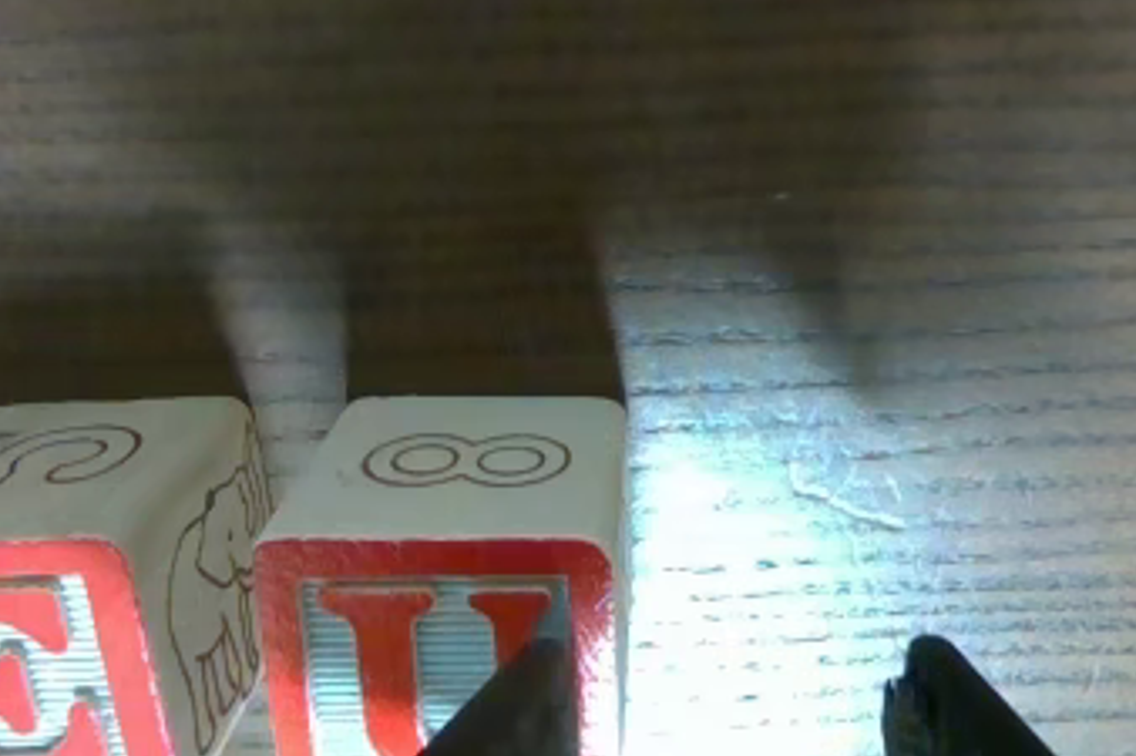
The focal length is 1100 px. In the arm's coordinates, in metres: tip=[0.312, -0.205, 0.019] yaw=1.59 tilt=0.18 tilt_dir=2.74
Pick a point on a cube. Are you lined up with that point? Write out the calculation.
Cube: pixel (448, 542)
Where the gripper would land: (692, 533)
Gap right in the picture ≈ -0.022 m
Gap up in the picture ≈ 0.014 m
Picture right, in the arm's axes = (cos(yaw), sin(yaw)) = (cos(1.59), sin(1.59)) = (-0.019, 1.000)
Picture up, in the arm's axes = (-sin(yaw), cos(yaw)) = (-1.000, -0.019)
Move = gap right × picture right + gap up × picture up = -0.022 × (-0.019, 1.000) + 0.014 × (-1.000, -0.019) = (-0.014, -0.022) m
New position = tip + move = (0.312, -0.205) + (-0.014, -0.022) = (0.298, -0.227) m
Length of the move = √((-0.014)² + (-0.022)²) = 0.026 m
Lined up (within 0.02 m)? 0.026 ≥ 0.02, so no
